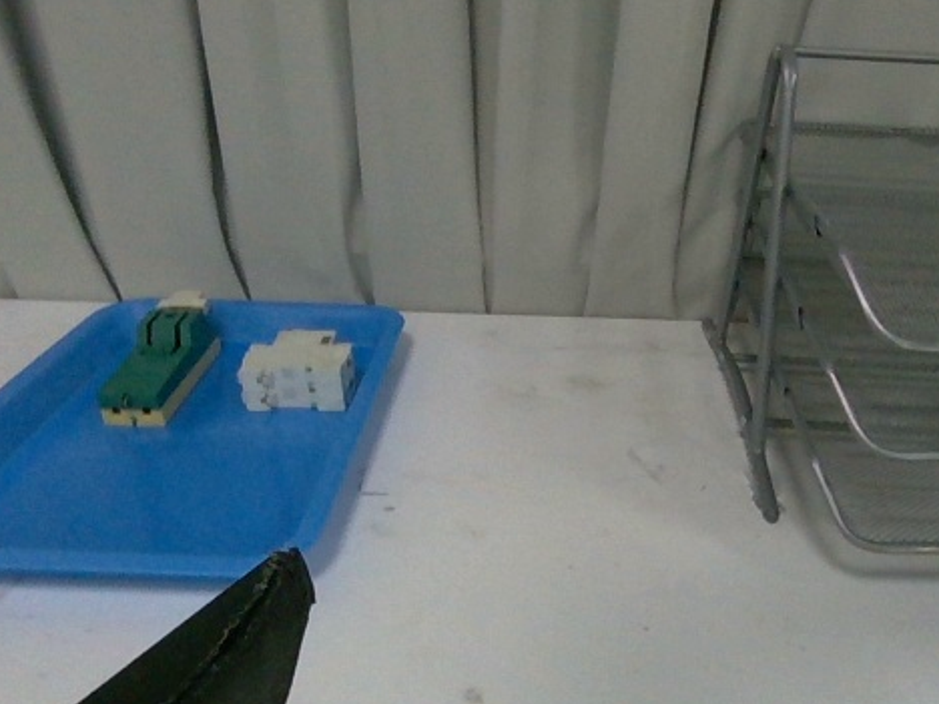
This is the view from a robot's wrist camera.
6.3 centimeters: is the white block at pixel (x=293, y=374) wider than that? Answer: Yes.
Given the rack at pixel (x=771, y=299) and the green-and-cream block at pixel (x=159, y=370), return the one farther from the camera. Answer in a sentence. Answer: Ranking the rack at pixel (x=771, y=299) and the green-and-cream block at pixel (x=159, y=370) by depth, the farther comes out as the green-and-cream block.
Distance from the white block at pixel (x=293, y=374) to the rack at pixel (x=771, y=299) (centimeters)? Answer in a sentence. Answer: A straight line from the rack at pixel (x=771, y=299) to the white block at pixel (x=293, y=374) would be 34.5 centimeters long.
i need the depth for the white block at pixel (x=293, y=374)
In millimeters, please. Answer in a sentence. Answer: The distance between the lens and the white block at pixel (x=293, y=374) is 594 millimeters.
